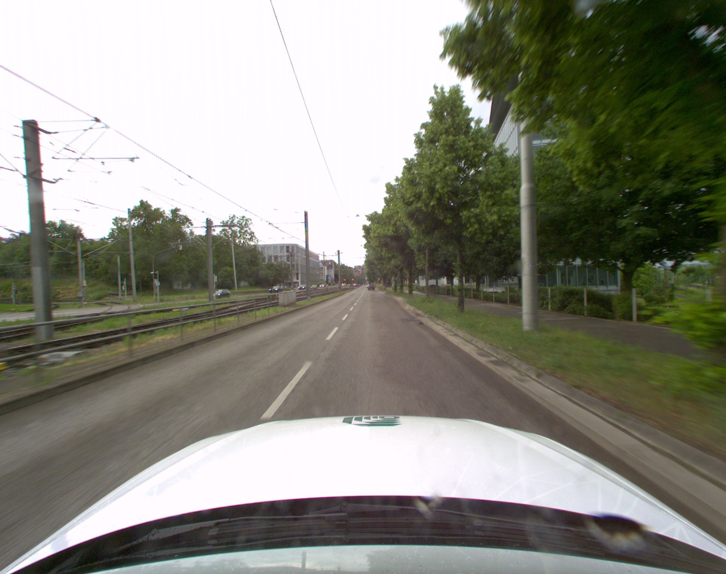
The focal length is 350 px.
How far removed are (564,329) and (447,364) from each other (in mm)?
4180

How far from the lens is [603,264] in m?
15.3

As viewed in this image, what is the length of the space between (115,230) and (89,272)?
16732 millimetres

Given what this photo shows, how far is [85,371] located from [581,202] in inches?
562

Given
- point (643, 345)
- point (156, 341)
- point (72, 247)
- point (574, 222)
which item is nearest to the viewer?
point (643, 345)

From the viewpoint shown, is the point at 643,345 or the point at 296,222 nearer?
the point at 643,345

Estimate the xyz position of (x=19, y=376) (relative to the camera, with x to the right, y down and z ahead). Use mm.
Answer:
(-6010, 1549, 6197)

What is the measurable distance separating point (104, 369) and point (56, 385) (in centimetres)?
99

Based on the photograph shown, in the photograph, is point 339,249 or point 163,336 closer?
point 163,336

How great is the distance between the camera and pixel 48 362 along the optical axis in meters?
7.59

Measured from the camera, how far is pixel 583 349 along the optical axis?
22.5ft

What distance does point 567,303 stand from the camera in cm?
1557

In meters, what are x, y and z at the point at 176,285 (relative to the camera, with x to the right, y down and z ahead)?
(-36.74, -0.29, 69.21)

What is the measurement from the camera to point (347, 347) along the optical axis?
8.62 meters

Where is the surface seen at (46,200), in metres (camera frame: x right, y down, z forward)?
(-10.97, -2.95, 12.18)

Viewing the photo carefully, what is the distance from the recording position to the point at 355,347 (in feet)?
28.2

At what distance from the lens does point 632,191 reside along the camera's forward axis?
11657 mm

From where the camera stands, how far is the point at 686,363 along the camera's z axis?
389 centimetres

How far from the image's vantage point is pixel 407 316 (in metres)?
16.4

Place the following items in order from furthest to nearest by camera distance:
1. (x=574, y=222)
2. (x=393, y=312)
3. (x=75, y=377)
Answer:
(x=393, y=312)
(x=574, y=222)
(x=75, y=377)

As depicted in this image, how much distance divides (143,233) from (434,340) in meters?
65.4

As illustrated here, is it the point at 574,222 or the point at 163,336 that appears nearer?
the point at 163,336

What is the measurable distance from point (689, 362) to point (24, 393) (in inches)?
331
